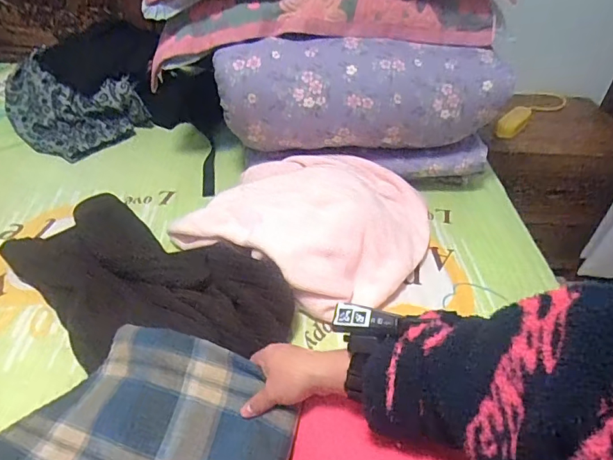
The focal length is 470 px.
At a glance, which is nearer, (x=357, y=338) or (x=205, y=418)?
(x=357, y=338)

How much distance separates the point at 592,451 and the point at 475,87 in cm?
73.6

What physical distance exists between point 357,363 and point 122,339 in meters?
0.340

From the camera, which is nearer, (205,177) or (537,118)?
(205,177)

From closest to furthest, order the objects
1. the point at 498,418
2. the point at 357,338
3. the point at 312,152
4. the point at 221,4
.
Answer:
the point at 498,418
the point at 357,338
the point at 221,4
the point at 312,152

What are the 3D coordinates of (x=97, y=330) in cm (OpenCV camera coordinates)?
(-30.0, 14.4, 67.6)

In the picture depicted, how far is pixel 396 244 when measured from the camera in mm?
808

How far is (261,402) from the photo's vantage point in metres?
0.520

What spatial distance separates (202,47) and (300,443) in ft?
2.211

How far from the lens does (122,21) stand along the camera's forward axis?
3.941ft

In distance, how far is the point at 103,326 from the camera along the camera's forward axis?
680 mm

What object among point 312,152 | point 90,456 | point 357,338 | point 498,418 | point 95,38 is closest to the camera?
point 498,418

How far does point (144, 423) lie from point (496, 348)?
1.280 ft

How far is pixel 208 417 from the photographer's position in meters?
0.531

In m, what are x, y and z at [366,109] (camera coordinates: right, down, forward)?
(0.107, -0.216, 0.849)

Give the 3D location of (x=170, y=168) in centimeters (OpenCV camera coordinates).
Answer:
(-28.1, -12.6, 97.7)

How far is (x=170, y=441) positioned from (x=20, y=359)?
28.3cm

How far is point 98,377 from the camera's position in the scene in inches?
23.94

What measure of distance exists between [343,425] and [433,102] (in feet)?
1.979

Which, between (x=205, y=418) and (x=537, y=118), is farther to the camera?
(x=537, y=118)

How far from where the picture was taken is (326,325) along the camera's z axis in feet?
2.374

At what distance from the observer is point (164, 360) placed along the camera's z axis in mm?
569

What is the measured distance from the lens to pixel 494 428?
1.242 feet
